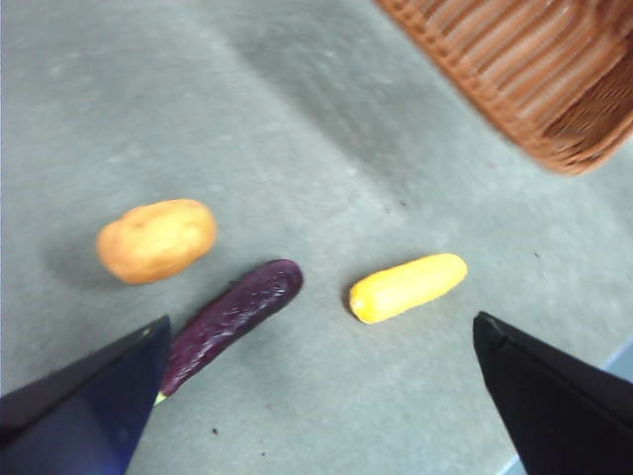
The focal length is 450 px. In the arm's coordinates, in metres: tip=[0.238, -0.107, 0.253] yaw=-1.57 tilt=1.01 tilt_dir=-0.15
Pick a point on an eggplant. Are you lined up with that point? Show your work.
Eggplant: pixel (267, 289)
Where the gripper would land if lowered straight down: (246, 471)
Error right in the image ≈ 0.001 m
Error up in the image ≈ 0.125 m
Image right, in the arm's axes = (cos(yaw), sin(yaw)) = (cos(-1.57), sin(-1.57)) = (0.001, -1.000)
Image up, in the arm's axes = (-sin(yaw), cos(yaw)) = (1.000, 0.001)
Move = error right * image right + error up * image up = 0.001 * (0.001, -1.000) + 0.125 * (1.000, 0.001) = (0.125, -0.001) m
Goal = tip + move = (0.238, -0.107) + (0.125, -0.001) = (0.363, -0.108) m
Length of the move = sqrt(0.125^2 + (-0.001)^2) = 0.125 m
Lined up (within 0.02 m)? 0.125 >= 0.02, so no
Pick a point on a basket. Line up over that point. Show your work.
Basket: pixel (577, 111)
Where the gripper would land if lowered straight down: (246, 471)
Error right in the image ≈ 0.238 m
Error up in the image ≈ 0.255 m
Image right, in the arm's axes = (cos(yaw), sin(yaw)) = (cos(-1.57), sin(-1.57)) = (0.001, -1.000)
Image up, in the arm's axes = (-sin(yaw), cos(yaw)) = (1.000, 0.001)
Move = error right * image right + error up * image up = 0.238 * (0.001, -1.000) + 0.255 * (1.000, 0.001) = (0.255, -0.238) m
Goal = tip + move = (0.238, -0.107) + (0.255, -0.238) = (0.493, -0.345) m
Length of the move = sqrt(0.255^2 + (-0.238)^2) = 0.349 m
Lined up before moving (within 0.02 m)? 0.349 >= 0.02, so no
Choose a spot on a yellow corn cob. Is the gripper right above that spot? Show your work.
Yellow corn cob: pixel (392, 291)
Where the gripper would land if lowered straight down: (246, 471)
Error right in the image ≈ 0.109 m
Error up in the image ≈ 0.137 m
Image right, in the arm's axes = (cos(yaw), sin(yaw)) = (cos(-1.57), sin(-1.57)) = (0.001, -1.000)
Image up, in the arm's axes = (-sin(yaw), cos(yaw)) = (1.000, 0.001)
Move = error right * image right + error up * image up = 0.109 * (0.001, -1.000) + 0.137 * (1.000, 0.001) = (0.137, -0.109) m
Goal = tip + move = (0.238, -0.107) + (0.137, -0.109) = (0.375, -0.216) m
Length of the move = sqrt(0.137^2 + (-0.109)^2) = 0.175 m
Lined up (within 0.02 m)? 0.175 >= 0.02, so no
